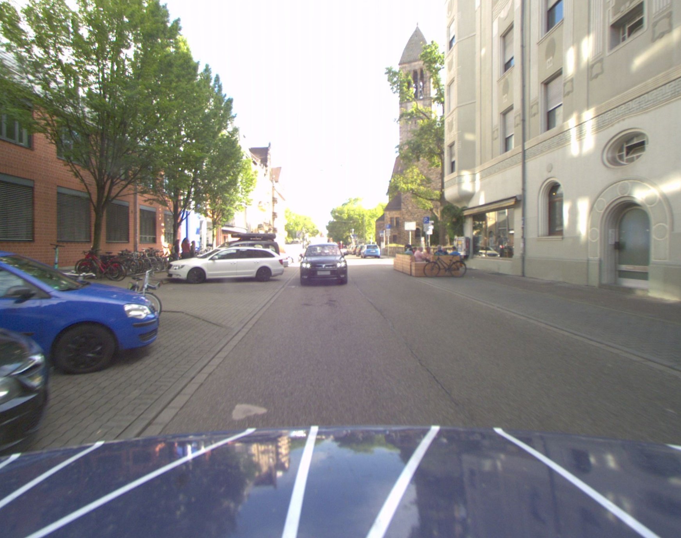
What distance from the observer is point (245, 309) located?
9.16 metres

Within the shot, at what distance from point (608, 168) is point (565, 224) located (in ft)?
7.55

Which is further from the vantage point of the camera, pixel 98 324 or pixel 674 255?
pixel 674 255

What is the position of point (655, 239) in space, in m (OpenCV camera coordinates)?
(7.65, -0.74, 9.35)

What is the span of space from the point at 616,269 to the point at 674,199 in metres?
2.66

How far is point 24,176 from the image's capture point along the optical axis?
13.0 meters

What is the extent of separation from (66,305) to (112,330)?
0.63 meters

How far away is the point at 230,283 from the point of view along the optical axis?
14.7 m

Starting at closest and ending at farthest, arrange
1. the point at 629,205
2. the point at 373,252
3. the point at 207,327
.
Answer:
the point at 207,327, the point at 629,205, the point at 373,252

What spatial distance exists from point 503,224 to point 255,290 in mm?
16380

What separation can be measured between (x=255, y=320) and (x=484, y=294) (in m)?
7.10

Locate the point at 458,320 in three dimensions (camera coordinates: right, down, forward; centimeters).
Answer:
(244, 106, 782)

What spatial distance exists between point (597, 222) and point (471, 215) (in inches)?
353

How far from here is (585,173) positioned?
37.9 ft

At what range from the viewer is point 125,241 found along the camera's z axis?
20.5 metres

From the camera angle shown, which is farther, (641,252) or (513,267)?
(513,267)

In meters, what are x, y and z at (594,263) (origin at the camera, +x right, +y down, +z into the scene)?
(7.54, -0.21, 11.34)

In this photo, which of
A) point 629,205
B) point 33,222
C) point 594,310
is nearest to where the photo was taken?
point 594,310

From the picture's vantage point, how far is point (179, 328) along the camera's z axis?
7.01m

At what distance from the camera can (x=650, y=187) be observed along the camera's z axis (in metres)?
9.40

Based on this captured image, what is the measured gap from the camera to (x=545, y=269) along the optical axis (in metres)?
13.6

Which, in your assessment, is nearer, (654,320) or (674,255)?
(654,320)

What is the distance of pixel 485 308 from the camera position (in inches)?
357
